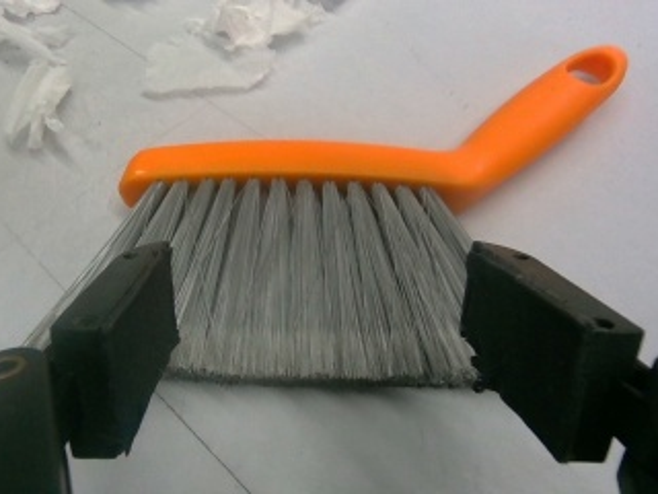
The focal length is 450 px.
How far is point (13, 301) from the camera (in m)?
0.14
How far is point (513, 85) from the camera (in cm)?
19.2
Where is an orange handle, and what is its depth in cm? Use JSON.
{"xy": [535, 118], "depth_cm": 16.4}
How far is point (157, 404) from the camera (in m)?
0.12
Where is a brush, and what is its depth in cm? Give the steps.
Position in the image: (311, 229)
Endpoints: (313, 143), (368, 384)
Apparent size = √((368 - 313)² + (384 - 143)²) = 247 px
Actual size ≈ 7.8 cm
Distance from the camera = focal length × actual size / apparent size = 450 × 7.8 / 247 = 14.2 cm
